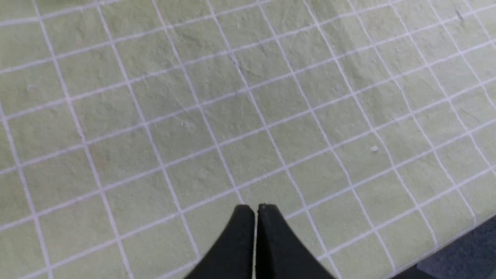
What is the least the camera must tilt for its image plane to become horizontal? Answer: 21 deg
